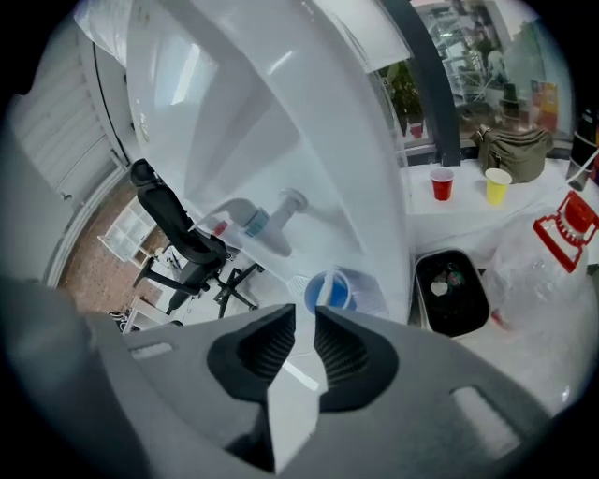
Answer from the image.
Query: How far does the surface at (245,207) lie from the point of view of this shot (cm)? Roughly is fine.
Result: approximately 10 centimeters
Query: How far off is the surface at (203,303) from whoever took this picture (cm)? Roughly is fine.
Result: approximately 155 centimeters
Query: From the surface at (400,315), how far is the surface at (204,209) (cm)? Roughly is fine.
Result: approximately 36 centimeters
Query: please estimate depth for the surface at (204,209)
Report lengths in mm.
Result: approximately 219 millimeters
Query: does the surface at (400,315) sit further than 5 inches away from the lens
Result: yep
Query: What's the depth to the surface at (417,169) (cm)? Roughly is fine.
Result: approximately 42 centimeters
